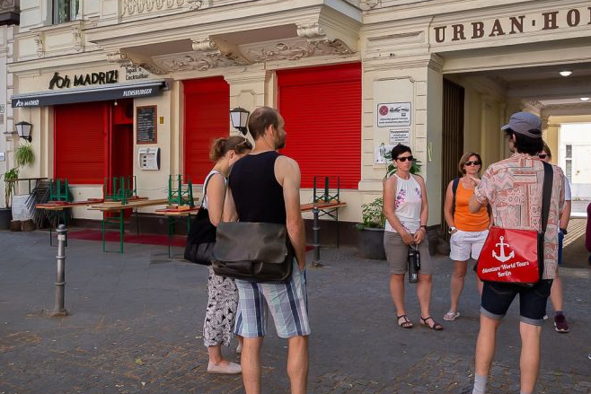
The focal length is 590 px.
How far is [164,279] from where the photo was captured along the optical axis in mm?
8595

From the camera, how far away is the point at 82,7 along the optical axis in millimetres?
15023

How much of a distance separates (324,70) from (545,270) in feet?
29.7

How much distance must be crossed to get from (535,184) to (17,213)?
1482 centimetres

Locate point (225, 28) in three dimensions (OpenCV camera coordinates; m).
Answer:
(-1.33, -3.24, 11.35)

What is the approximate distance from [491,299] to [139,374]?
8.98 ft

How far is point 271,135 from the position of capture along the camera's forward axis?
3472 mm

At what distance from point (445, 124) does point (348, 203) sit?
2531mm

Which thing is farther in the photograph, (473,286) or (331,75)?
(331,75)

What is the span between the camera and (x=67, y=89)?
50.9 ft

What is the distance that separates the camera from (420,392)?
163 inches

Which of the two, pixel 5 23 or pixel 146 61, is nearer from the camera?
pixel 146 61

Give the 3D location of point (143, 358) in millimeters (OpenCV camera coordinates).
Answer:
(-1270, 1353, 5020)

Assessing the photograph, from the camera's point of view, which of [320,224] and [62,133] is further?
[62,133]

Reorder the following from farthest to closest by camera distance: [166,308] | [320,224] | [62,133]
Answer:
[62,133]
[320,224]
[166,308]

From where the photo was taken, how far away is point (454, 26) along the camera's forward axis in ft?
33.9

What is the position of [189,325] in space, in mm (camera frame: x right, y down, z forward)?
(-1061, 1297, 6030)

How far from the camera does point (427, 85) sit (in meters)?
10.6

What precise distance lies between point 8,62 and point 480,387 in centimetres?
1671

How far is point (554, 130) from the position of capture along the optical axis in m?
27.2

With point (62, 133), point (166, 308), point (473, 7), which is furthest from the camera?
point (62, 133)

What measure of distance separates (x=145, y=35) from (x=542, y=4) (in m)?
7.77

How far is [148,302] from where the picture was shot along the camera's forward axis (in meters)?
7.16
